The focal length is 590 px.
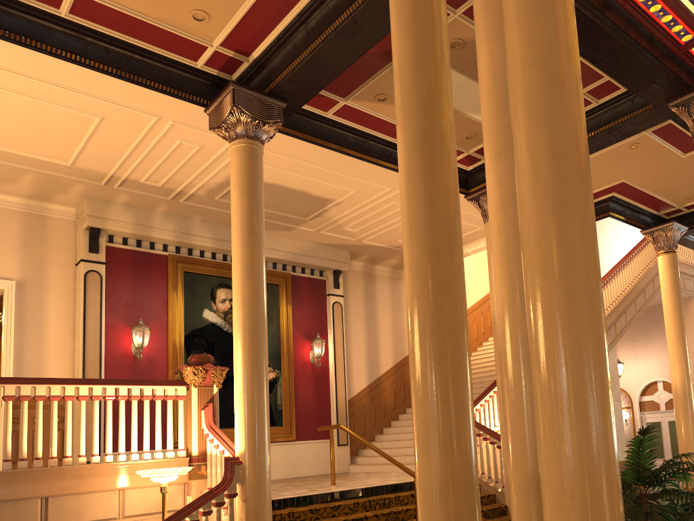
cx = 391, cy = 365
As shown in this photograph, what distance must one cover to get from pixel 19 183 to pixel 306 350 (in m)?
5.69

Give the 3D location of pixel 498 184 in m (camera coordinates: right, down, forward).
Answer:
(0.69, -1.21, 3.94)

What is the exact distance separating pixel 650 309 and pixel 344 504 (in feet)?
46.3

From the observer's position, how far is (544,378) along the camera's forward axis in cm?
263

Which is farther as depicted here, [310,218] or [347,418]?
[347,418]

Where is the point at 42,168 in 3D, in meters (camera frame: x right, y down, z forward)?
(-5.06, -2.82, 8.43)

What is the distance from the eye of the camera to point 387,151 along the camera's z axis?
8166 millimetres

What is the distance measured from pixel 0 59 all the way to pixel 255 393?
14.5 ft

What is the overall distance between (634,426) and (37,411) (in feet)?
55.0

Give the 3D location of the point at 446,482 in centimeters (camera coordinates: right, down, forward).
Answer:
(29, 62, 311)

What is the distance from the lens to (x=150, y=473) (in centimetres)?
564

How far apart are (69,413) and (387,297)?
913 cm

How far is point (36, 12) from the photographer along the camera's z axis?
530cm

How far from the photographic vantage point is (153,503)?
645 cm

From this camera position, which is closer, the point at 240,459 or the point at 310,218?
the point at 240,459

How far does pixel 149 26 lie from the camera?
5627 mm

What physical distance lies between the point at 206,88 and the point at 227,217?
4.32 m

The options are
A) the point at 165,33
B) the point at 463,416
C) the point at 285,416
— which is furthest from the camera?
the point at 285,416

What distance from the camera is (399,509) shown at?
7750mm

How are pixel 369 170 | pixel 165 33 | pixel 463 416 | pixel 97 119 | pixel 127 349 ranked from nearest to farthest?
pixel 463 416 < pixel 165 33 < pixel 97 119 < pixel 369 170 < pixel 127 349

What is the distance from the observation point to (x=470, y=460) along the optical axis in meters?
3.17

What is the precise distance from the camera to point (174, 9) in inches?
214

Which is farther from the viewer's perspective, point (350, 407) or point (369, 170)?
point (350, 407)
